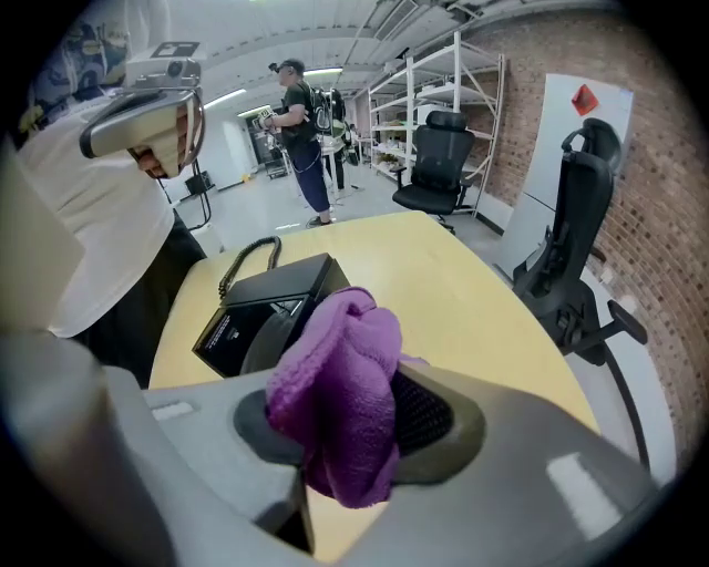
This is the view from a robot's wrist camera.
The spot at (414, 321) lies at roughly 20.2 cm from the camera.
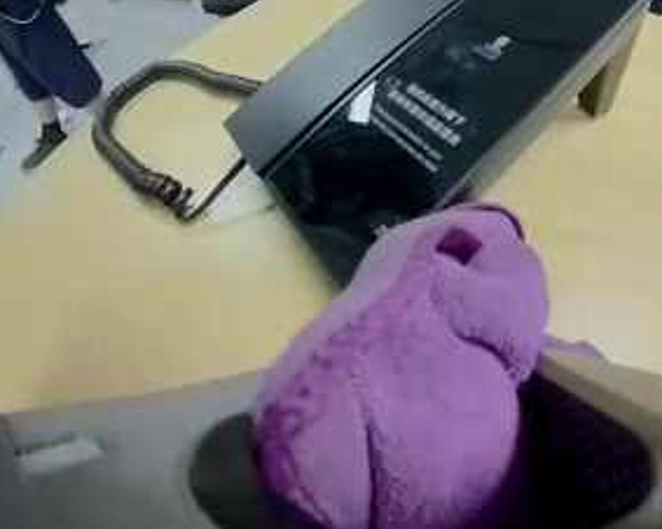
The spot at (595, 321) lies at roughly 11.8 cm from the camera.
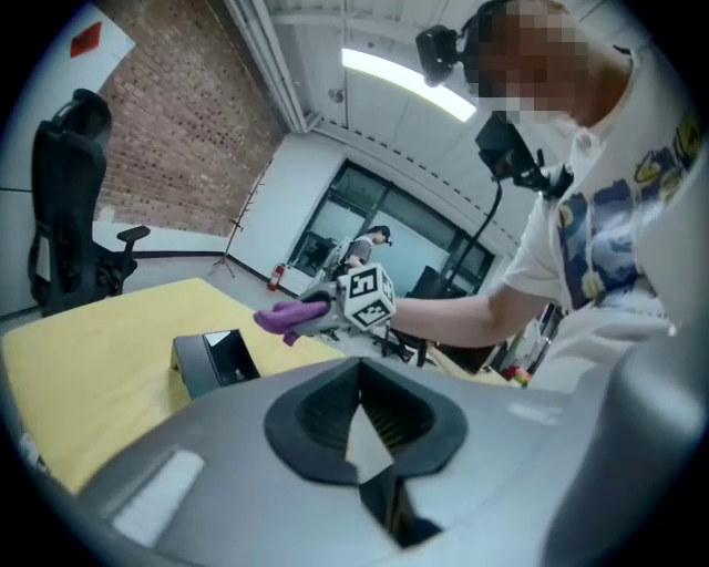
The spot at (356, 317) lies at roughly 25.1 cm from the camera.
